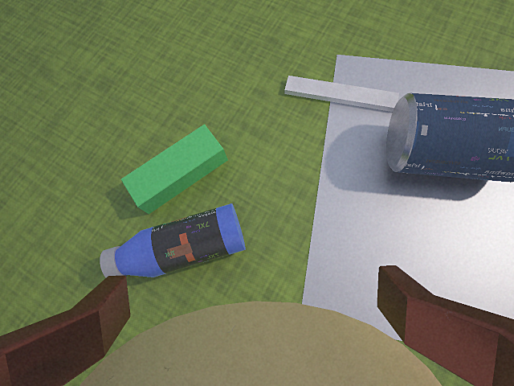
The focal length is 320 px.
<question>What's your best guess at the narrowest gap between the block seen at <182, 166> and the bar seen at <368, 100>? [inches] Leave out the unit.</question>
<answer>3.9</answer>
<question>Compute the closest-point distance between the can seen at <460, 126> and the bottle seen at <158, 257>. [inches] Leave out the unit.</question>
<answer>6.2</answer>
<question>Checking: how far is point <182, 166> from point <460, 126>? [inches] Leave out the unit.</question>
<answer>9.9</answer>
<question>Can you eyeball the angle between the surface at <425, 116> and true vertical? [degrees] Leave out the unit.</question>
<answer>85</answer>
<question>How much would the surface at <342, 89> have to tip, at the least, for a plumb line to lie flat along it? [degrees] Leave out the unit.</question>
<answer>90</answer>
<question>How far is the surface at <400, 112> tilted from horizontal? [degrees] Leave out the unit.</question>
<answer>90</answer>
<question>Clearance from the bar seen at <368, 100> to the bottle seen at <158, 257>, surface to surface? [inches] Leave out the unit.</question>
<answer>5.9</answer>
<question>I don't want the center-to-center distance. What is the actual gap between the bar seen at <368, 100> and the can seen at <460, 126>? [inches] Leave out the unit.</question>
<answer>0.7</answer>
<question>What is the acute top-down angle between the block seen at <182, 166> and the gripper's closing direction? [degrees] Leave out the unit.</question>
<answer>33</answer>
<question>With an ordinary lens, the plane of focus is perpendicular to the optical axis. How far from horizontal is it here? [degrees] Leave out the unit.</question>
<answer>19</answer>
